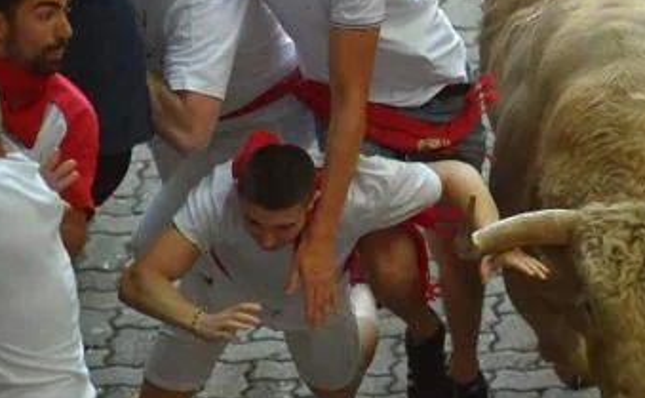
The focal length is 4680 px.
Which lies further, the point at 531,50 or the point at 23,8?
the point at 531,50

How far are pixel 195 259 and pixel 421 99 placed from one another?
4.45 ft

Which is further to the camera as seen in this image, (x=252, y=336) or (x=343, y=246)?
(x=252, y=336)

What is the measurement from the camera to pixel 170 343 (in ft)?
50.8

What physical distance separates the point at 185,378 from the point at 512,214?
5.82 feet

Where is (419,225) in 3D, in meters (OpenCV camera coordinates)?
(0.33, 0.09, 15.78)

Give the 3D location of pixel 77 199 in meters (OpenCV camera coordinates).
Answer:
(-0.73, 0.00, 13.99)

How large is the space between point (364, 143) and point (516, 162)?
1.13m

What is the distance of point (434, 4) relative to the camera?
1603cm

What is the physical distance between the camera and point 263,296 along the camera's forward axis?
1540 centimetres

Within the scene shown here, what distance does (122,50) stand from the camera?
14824mm

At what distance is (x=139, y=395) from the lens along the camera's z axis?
15904 mm

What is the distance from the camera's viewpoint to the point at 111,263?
18.6m

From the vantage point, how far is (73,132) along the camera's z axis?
14003 mm

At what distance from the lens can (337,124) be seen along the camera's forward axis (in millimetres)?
14891

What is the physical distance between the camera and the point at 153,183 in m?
19.5

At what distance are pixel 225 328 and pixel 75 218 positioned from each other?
60 cm

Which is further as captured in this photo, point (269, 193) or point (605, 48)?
point (605, 48)

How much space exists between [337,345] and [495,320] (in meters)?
2.57

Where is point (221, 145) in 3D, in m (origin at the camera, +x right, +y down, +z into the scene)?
(-0.35, -0.18, 16.16)

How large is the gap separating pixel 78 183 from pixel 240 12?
5.20ft
